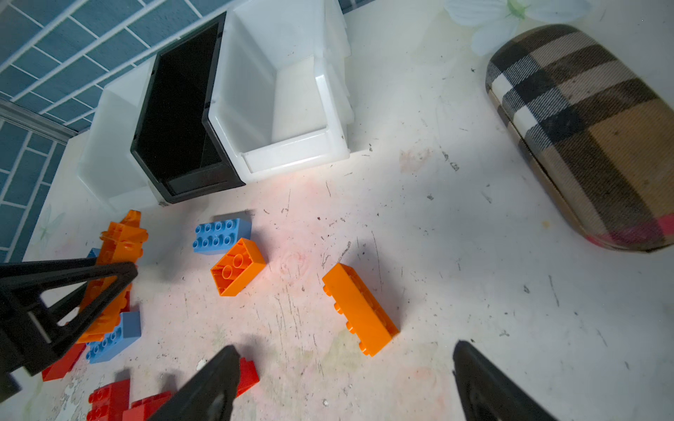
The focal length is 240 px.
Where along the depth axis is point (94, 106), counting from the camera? 52.6 cm, roughly.
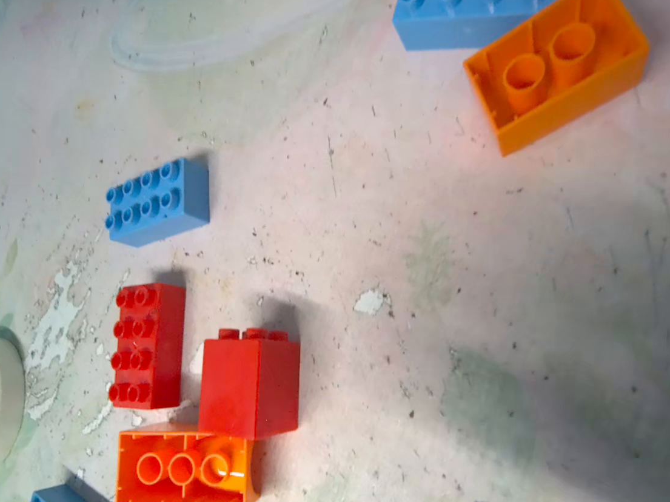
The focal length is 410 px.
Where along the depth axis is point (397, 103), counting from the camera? 19.9 cm, roughly.
